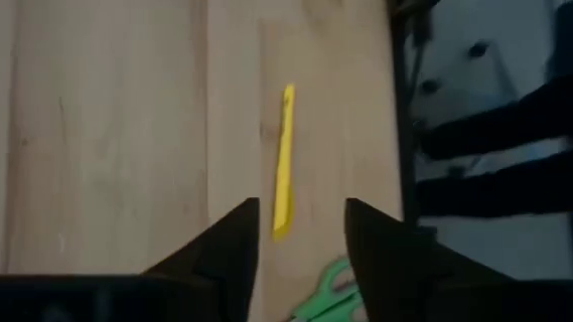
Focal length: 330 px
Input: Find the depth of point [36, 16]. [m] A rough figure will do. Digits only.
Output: 0.23
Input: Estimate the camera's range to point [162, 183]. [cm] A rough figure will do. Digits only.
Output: 25
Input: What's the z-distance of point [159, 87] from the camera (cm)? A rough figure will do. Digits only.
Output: 26
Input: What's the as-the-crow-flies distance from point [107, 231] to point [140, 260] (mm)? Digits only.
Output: 32
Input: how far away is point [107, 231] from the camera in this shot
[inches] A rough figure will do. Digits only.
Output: 9
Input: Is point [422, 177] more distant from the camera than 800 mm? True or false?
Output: False
